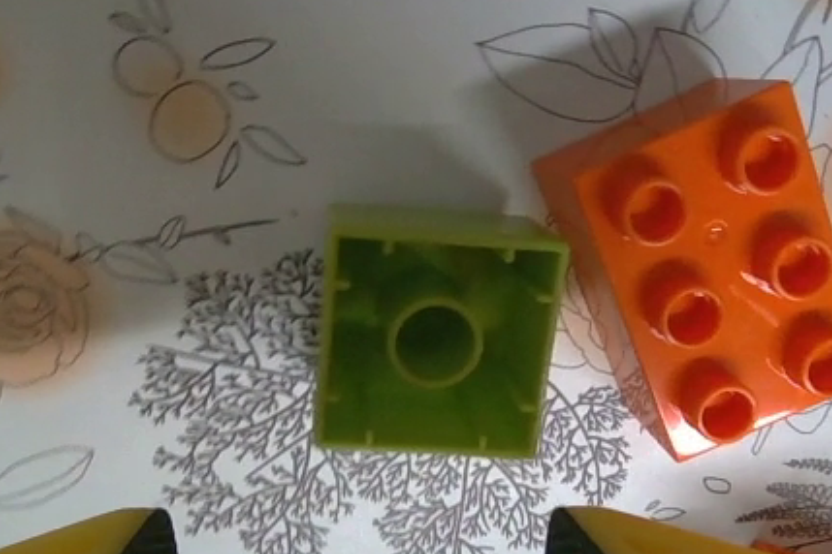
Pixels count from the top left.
(1) Starting at the small light green plastic brick at [437, 334] in the picture, which direction, right or left, leads horizontally to the orange studded brick at [718, 287]?
Solution: Right.
(2) If you tore the picture into two strips with a vertical tear separating the orange studded brick at [718, 287] from the small light green plastic brick at [437, 334], which strip would the small light green plastic brick at [437, 334] be on, the left or right strip?
Solution: Left.
